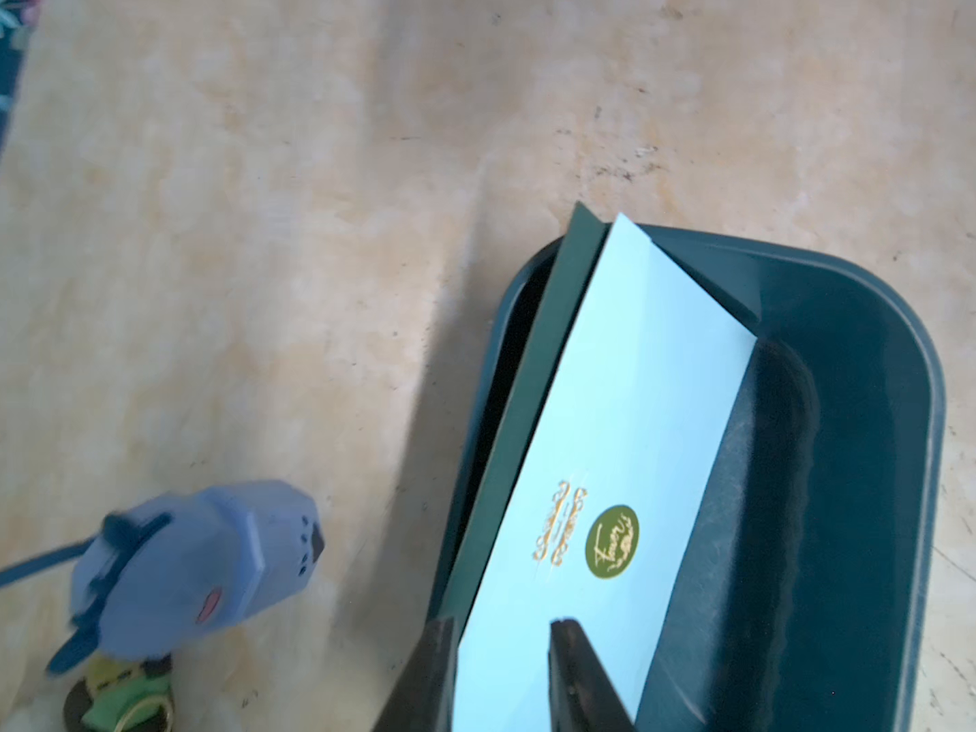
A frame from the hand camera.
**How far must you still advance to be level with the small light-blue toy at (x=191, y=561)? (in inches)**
2.7 in

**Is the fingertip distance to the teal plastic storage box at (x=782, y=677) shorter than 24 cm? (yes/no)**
yes

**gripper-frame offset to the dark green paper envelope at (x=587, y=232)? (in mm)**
28 mm right / 59 mm up / 108 mm forward

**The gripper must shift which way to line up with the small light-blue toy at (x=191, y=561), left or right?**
left

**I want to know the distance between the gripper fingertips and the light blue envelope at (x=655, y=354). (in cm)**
12.7 cm

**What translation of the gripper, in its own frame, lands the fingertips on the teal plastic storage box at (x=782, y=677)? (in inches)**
4.9 in right / 4.6 in down / 2.6 in forward

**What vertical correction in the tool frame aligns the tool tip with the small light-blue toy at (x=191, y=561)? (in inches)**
2.0 in down

